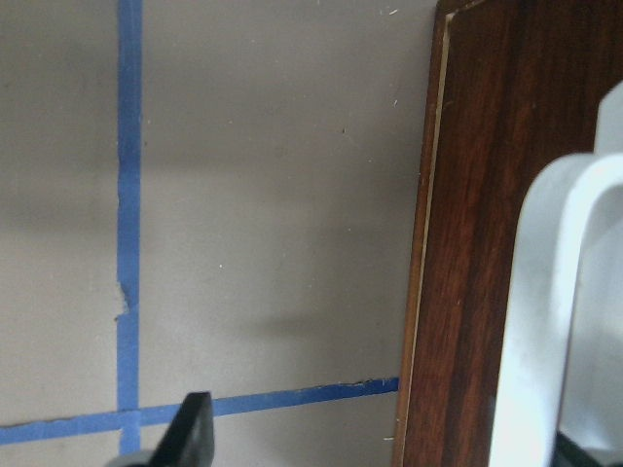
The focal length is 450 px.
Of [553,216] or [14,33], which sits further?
[14,33]

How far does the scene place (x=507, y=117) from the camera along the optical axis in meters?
0.21

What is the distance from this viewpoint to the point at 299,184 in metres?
0.24

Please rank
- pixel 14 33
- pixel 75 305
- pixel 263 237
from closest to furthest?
pixel 14 33, pixel 75 305, pixel 263 237

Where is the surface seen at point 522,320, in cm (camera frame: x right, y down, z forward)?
(6.5, 2.8, 14.2)

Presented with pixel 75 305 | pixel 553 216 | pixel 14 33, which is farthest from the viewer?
pixel 75 305

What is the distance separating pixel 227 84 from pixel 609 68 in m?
0.16

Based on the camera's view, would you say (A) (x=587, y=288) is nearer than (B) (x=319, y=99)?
Yes

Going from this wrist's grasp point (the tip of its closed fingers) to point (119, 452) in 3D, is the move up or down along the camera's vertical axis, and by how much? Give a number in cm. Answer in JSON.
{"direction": "down", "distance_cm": 5.2}

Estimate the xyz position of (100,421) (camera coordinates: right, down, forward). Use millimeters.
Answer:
(-106, 94, 221)

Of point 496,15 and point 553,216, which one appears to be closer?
point 553,216

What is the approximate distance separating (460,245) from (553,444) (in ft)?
0.44

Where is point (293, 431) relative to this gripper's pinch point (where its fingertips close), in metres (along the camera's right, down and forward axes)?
(-0.025, 0.057, 0.103)

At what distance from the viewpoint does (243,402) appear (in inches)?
9.77

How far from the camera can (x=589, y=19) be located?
172mm

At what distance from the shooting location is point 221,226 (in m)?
0.23

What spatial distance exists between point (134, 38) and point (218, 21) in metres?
0.04

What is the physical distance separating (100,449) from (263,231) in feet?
0.44

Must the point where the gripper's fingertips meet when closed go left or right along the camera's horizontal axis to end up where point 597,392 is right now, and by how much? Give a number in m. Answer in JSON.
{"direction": "right", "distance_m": 0.089}

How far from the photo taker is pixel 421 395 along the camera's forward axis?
0.26 meters

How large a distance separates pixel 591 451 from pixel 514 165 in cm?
11.8

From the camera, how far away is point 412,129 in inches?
10.38

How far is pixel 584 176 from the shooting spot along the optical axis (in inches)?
5.45

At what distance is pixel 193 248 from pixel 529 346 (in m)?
0.16

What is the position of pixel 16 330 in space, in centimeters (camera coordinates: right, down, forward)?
(-13.5, 4.5, 20.1)

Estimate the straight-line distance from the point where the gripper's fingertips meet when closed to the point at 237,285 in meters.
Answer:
0.10

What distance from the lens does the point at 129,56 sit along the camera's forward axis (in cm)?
20.3
